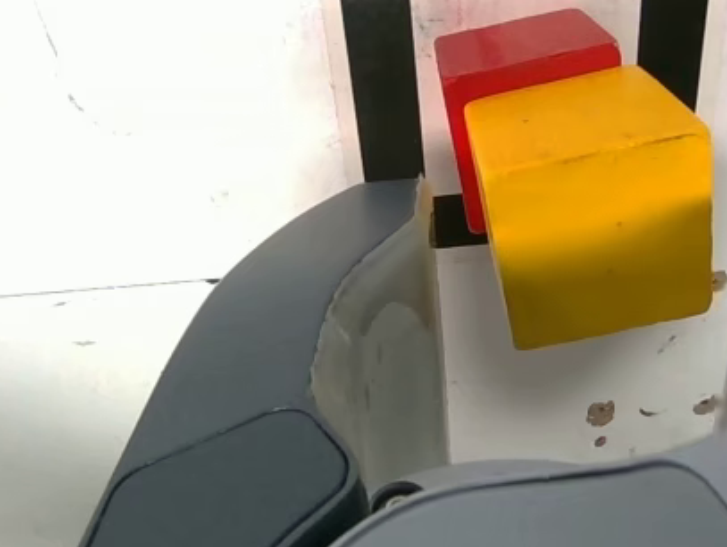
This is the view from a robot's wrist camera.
Q: What's the camera depth reading for point (x=122, y=77)? I need it in mm. Digits only.
A: 195
Q: Tell me how far into the scene the red cube at pixel (x=515, y=45) sits, measured from the camera. I need it in mm. Digits only.
A: 160
Q: What is the distance between the camera and the yellow cube at pixel (x=599, y=242)? I need it in mm. Digits only.
A: 125
Q: Estimate the distance between the camera and point (x=300, y=83). I need it in mm. Digits only.
A: 193
